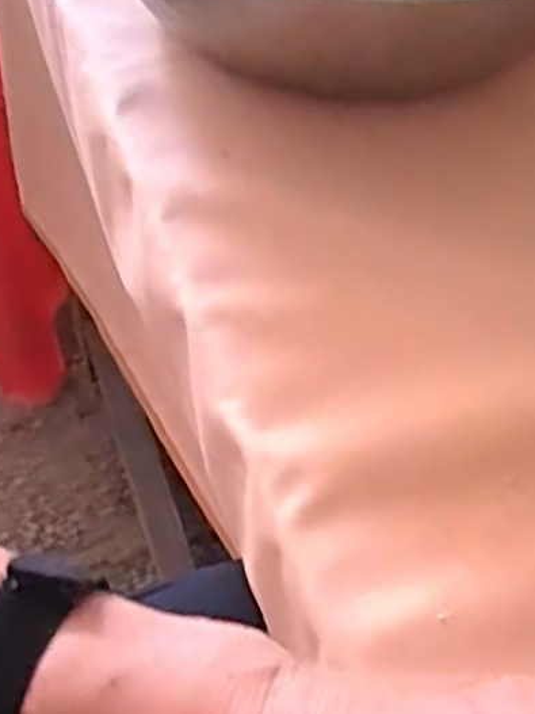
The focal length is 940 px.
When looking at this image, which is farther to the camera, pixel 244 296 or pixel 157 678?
pixel 244 296

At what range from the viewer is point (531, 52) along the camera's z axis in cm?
50.3

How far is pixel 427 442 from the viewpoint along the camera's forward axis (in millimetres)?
371

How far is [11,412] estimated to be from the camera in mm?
1223

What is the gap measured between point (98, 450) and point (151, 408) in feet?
1.435

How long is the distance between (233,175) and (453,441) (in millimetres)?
178

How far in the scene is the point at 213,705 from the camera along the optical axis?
0.236 metres

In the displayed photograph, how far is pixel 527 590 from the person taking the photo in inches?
13.29

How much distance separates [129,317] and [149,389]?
0.066m

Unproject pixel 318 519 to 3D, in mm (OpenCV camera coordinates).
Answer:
(19, 59, 351)

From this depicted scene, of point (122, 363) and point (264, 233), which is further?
point (122, 363)

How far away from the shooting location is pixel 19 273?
1.122 metres

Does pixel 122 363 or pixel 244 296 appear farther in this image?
pixel 122 363

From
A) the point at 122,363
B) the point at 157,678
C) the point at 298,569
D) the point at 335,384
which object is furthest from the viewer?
the point at 122,363

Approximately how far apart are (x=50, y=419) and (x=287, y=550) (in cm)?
92.2

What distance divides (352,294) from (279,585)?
0.440ft

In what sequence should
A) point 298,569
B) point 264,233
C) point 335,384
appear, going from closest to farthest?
point 298,569, point 335,384, point 264,233

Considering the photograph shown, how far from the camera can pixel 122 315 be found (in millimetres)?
782

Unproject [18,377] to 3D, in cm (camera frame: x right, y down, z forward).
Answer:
(-32.9, 2.5, 125.6)

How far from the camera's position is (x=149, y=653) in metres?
0.245

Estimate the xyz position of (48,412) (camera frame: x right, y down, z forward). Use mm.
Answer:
(-283, 70, 1230)

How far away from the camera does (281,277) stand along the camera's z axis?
0.425 meters

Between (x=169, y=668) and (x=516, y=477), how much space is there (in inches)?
6.84
